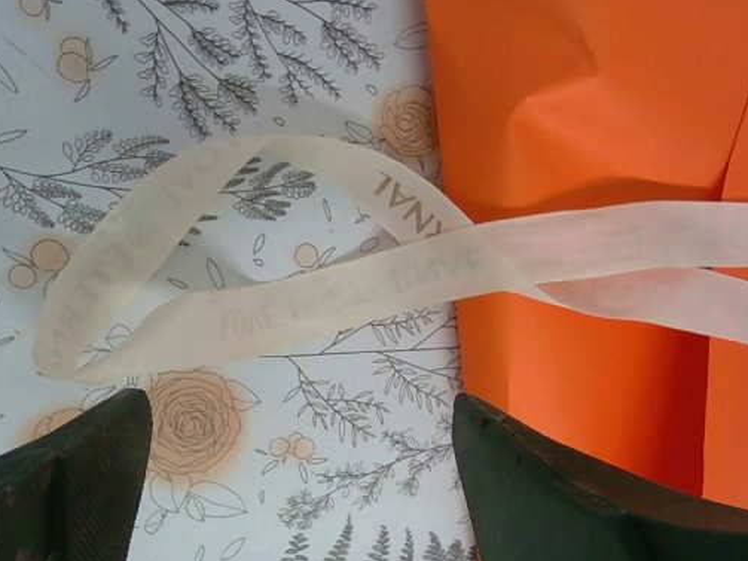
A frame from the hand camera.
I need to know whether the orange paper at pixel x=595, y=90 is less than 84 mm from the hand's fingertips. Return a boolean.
false
